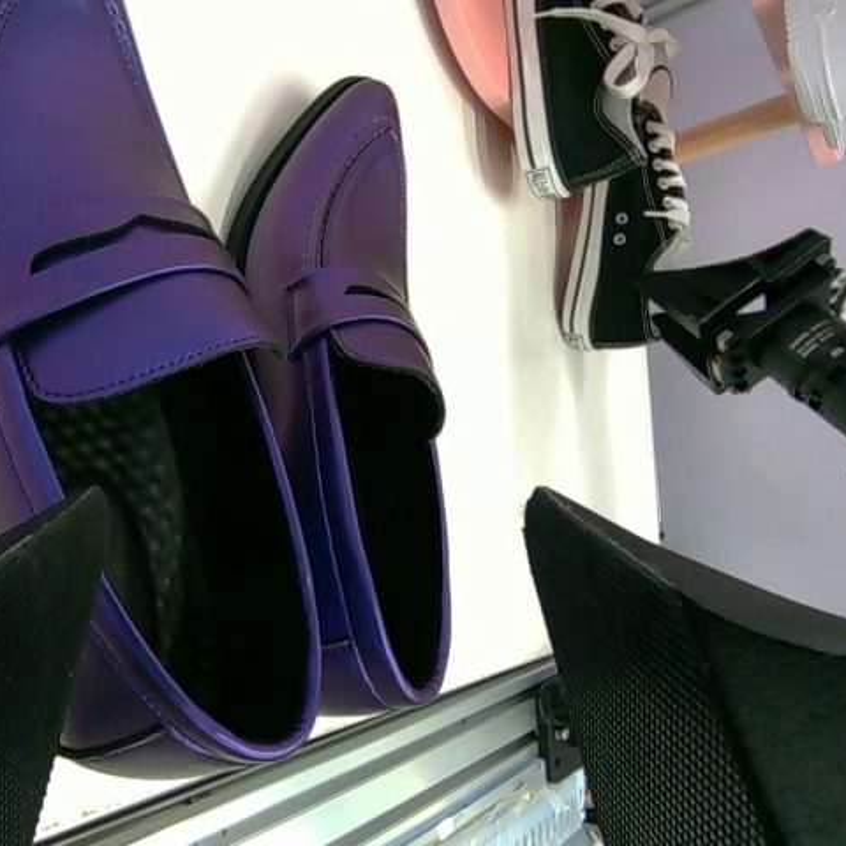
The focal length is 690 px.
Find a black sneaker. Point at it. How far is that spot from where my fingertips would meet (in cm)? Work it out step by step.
Where the fingertips would meet: pixel (315, 511), depth: about 14.9 cm
Black sneaker: pixel (633, 228), depth: about 54.6 cm
Forward = object depth - fingertip depth = 54.6 - 14.9 = 39.7 cm
Right of the fingertips: about 24.3 cm
Down from the fingertips: about -17.6 cm
Distance = sqrt(forward^2 + right^2 + down^2) = sqrt(39.7^2 + 24.3^2 + (-17.6)^2) = 49.8 cm
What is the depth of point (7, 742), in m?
0.103
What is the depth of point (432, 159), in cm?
46.5
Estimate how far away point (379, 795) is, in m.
0.370
